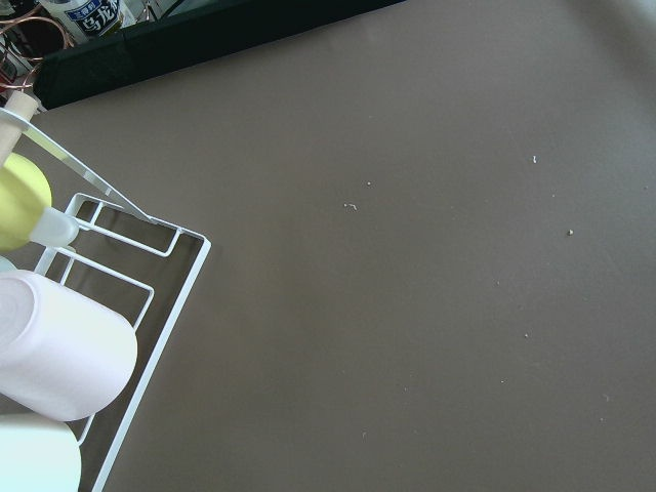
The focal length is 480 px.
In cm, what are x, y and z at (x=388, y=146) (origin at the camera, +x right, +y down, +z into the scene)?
(5.5, -9.3, 43.0)

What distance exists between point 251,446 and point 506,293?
23.4 centimetres

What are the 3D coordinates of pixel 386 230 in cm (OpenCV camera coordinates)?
(5.0, -1.6, 40.7)

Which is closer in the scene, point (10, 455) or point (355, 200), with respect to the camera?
point (10, 455)

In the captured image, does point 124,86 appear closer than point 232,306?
No

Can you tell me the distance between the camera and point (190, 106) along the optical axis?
1.491 feet

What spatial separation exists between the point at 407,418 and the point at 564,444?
116mm

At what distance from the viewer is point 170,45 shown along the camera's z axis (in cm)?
44.0

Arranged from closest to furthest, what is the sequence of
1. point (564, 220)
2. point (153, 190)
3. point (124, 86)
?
point (564, 220)
point (153, 190)
point (124, 86)

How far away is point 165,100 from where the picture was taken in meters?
0.458

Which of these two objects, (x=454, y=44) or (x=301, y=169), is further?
(x=454, y=44)

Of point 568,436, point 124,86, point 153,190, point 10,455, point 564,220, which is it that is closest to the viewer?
point 10,455

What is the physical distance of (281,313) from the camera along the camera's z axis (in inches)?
15.43

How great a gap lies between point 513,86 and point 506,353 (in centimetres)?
24.3

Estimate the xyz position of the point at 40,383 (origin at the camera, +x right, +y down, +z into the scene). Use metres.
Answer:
(-0.152, 0.071, 0.251)

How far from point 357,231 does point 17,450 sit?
27.5 centimetres

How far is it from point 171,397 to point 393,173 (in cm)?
26.2

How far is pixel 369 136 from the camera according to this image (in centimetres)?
43.4

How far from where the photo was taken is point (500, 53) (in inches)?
17.76

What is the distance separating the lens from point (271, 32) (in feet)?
1.510

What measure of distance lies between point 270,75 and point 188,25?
8.4cm

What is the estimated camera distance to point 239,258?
0.408 m

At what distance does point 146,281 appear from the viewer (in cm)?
40.5
